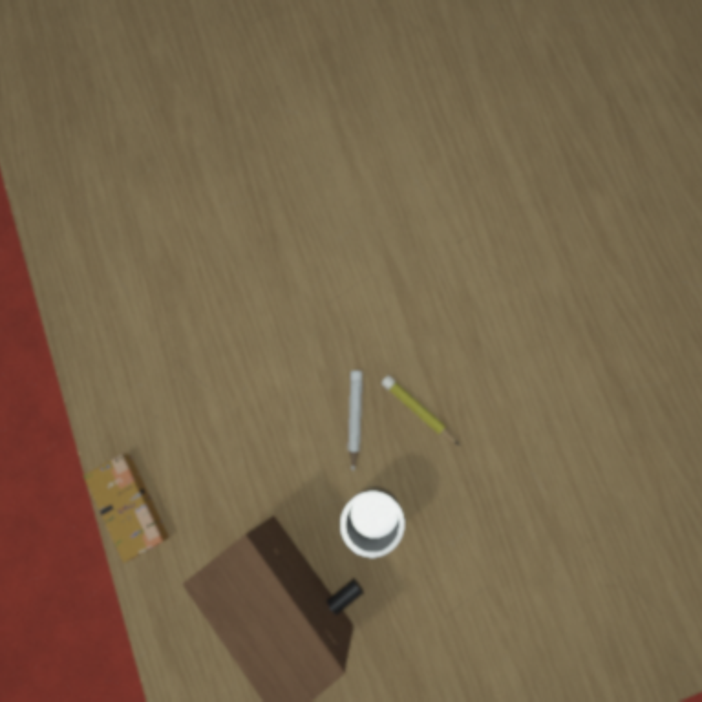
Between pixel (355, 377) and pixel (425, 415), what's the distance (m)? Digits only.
0.073

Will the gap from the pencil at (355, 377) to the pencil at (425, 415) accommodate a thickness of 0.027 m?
no

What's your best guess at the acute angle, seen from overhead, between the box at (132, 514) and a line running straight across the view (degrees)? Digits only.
62

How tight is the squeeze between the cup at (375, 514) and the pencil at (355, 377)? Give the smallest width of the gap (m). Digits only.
0.019

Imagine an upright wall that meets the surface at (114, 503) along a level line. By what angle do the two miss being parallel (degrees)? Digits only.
90

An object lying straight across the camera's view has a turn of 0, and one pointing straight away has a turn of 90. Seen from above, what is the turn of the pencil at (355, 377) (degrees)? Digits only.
88

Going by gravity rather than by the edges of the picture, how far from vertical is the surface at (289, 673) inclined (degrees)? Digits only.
90

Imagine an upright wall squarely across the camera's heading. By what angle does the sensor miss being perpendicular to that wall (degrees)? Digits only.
10

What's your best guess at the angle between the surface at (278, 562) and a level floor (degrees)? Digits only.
90

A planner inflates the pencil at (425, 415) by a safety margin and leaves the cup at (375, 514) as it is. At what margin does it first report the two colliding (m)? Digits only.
0.068

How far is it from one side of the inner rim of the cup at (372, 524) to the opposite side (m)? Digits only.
0.044

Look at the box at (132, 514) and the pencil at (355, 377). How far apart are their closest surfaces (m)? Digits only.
0.176

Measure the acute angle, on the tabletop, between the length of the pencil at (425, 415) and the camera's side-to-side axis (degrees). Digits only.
42

